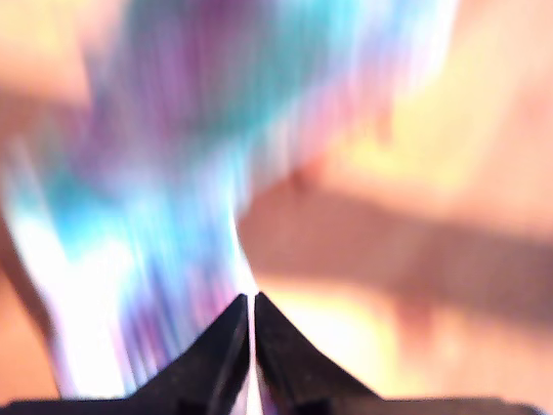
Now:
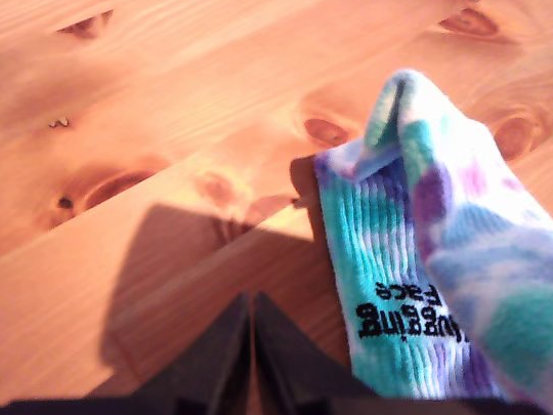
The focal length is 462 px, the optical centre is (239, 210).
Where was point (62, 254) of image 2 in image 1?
out of view
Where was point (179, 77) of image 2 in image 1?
out of view
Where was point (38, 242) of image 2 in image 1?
out of view
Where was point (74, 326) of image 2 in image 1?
out of view
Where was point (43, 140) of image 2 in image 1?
out of view
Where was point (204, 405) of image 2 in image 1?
on the gripper
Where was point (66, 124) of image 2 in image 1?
out of view
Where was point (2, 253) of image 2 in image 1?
out of view
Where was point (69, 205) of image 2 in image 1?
out of view
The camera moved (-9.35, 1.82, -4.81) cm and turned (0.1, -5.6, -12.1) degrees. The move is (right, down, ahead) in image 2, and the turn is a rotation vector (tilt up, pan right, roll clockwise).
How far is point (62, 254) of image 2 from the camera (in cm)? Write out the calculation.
In image 1: out of view, so can't triangulate
Depth ≈ 20.2 cm
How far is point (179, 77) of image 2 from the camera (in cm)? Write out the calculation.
In image 1: out of view, so can't triangulate
Depth ≈ 24.3 cm
